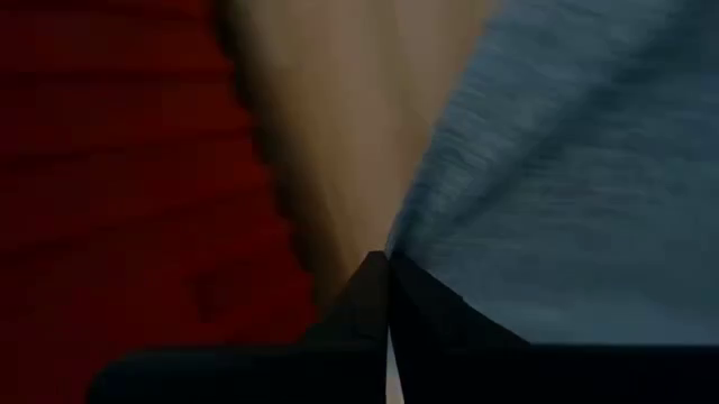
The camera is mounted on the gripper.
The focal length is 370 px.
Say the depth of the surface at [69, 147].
about 14.2 cm

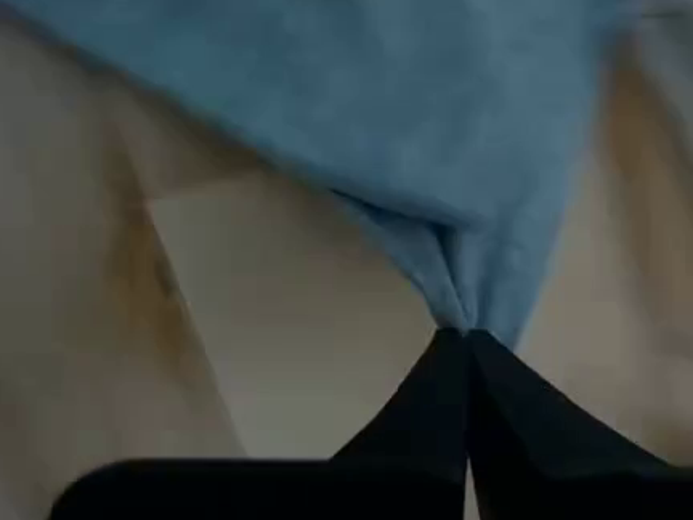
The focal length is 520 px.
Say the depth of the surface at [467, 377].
about 8.0 cm

